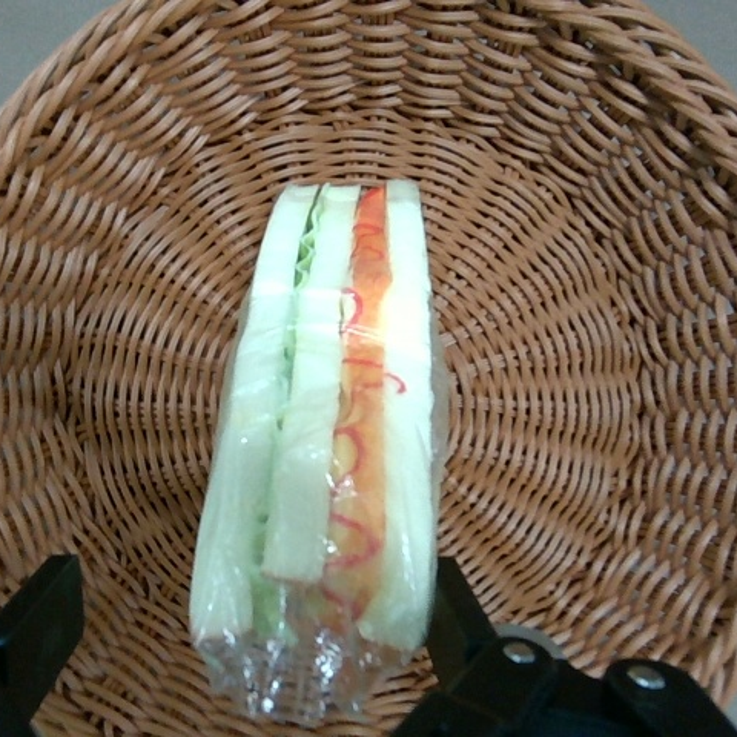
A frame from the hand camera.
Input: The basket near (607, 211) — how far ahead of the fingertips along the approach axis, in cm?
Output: 7
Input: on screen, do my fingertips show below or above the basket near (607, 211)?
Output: below
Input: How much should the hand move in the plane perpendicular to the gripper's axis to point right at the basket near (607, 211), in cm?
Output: 12 right, then 10 up
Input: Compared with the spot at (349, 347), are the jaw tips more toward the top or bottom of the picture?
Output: bottom
